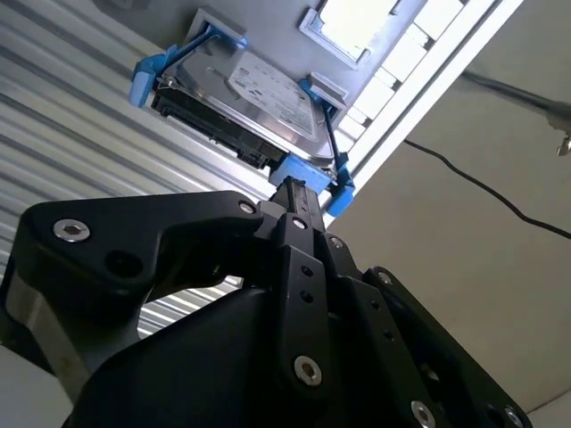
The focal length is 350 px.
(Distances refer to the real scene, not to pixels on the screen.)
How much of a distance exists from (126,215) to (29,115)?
0.317 metres

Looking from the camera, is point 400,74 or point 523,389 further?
point 523,389

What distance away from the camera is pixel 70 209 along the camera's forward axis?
76 mm

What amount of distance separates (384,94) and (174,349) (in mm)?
299

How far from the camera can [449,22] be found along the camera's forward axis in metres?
0.280

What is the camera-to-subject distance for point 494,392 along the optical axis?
85mm

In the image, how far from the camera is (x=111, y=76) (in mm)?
300

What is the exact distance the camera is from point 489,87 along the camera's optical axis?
572 millimetres

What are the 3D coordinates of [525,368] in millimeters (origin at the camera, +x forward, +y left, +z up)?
(1922, -1326, -862)

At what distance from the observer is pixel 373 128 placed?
0.328 m

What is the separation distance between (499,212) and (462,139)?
36.7 centimetres

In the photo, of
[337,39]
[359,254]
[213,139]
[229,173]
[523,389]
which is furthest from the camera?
[523,389]

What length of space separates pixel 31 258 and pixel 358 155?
30.7 centimetres

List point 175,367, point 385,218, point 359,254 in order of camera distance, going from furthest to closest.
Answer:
point 359,254, point 385,218, point 175,367

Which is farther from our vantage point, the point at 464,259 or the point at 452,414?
the point at 464,259

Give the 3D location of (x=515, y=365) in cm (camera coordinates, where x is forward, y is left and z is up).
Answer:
(189.9, -125.7, -83.2)

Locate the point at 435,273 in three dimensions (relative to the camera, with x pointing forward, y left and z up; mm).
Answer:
(1515, -653, -263)

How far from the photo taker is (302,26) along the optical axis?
0.270m

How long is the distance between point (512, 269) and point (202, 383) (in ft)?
5.788

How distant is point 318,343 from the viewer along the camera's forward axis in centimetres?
7.3

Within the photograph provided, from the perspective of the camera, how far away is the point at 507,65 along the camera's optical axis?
1.066m

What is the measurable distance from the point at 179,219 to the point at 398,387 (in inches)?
2.48
